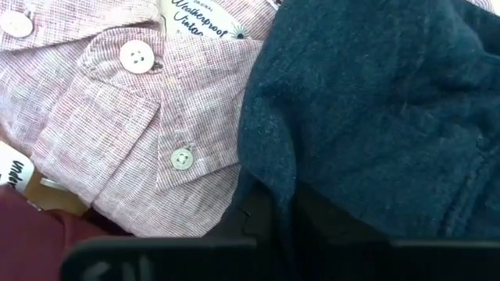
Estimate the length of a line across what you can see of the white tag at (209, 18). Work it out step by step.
Real size ≈ 3.1 cm
Edges: (163, 14), (237, 21)
Size in the image = √((237 − 163)² + (21 − 14)²) = 74 px
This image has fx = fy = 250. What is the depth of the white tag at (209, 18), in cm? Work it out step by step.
Depth = focal length × real size ÷ size in the image = 250 × 3.1 ÷ 74 = 10.5 cm
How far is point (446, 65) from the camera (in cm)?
10.4
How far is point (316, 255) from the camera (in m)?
0.06
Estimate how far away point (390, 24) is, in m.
0.10
